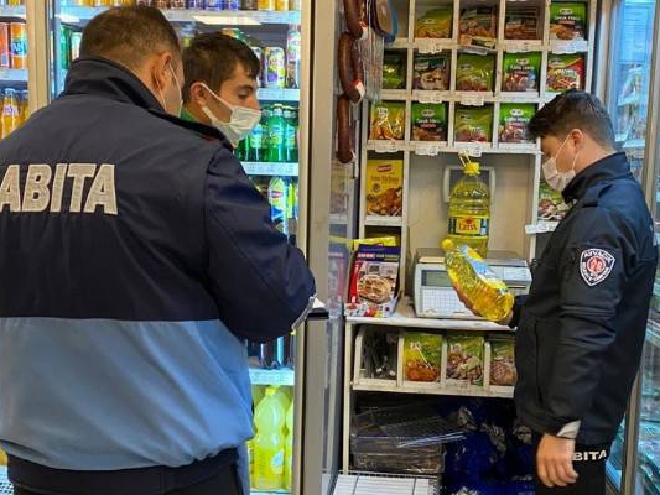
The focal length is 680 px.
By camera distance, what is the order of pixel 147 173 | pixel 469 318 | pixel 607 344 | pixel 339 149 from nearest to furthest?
pixel 147 173 → pixel 607 344 → pixel 339 149 → pixel 469 318

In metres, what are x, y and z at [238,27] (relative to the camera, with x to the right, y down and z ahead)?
(-0.37, -0.89, 2.78)

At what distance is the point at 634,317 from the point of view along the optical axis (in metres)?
2.06

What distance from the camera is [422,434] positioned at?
3.28 meters

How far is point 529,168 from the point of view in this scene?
361cm

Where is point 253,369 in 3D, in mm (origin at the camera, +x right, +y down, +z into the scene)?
(-289, 462, 2604)

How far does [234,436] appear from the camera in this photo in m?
1.51

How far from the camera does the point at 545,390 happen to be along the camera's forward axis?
6.76ft

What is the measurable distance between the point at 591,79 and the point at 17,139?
2.80 metres

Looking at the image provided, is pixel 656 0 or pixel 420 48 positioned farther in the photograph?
pixel 420 48

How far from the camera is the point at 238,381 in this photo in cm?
157

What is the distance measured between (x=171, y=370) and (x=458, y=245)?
6.64 feet

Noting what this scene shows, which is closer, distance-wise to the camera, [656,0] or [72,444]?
[72,444]

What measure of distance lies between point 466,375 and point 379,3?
1.72 m

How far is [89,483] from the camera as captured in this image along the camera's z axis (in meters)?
1.44

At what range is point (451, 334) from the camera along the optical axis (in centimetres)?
325

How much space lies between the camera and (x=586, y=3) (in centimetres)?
333

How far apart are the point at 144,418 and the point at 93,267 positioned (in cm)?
32

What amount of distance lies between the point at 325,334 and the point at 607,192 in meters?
1.10

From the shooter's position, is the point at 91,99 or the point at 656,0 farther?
the point at 656,0

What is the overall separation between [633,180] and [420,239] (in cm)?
172

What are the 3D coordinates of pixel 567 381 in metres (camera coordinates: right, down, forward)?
(0.67, 0.38, 1.90)

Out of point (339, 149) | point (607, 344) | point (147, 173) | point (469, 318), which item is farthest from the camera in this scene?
point (469, 318)
